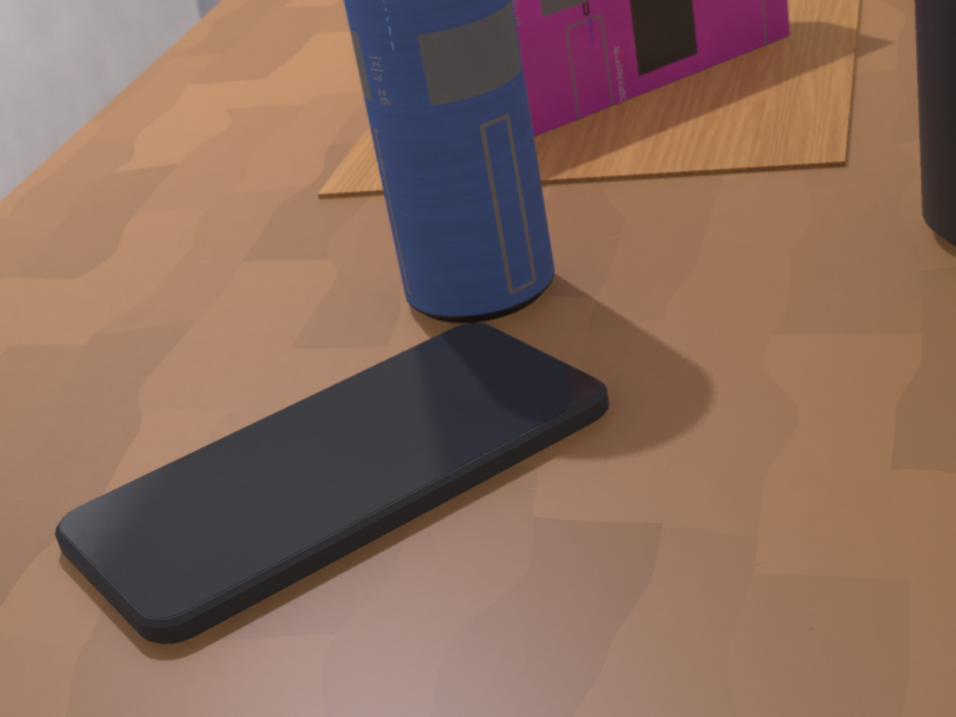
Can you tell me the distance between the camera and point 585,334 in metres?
0.526

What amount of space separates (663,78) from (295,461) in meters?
0.315

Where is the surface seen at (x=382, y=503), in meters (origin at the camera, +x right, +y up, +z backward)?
(-0.026, -0.040, -0.442)

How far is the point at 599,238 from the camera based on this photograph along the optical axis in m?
0.589

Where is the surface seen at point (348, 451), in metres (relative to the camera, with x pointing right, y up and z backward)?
(-0.038, -0.027, -0.470)

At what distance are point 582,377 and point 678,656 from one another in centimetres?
12.5

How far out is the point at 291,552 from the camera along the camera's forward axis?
42.9 cm

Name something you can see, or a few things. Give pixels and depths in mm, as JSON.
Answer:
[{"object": "phone", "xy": [323, 478], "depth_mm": 459}]

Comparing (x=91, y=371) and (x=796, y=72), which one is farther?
(x=796, y=72)

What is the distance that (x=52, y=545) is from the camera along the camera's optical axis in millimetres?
467

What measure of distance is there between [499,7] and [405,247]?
0.087m

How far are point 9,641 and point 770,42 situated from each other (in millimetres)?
458

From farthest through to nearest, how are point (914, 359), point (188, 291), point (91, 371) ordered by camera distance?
1. point (188, 291)
2. point (91, 371)
3. point (914, 359)

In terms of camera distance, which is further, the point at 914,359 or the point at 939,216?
the point at 939,216

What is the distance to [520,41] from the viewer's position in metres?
0.663

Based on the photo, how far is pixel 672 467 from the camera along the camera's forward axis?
449 millimetres

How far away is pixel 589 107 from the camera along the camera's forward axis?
69.3 centimetres

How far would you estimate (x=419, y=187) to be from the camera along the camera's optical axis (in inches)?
20.52
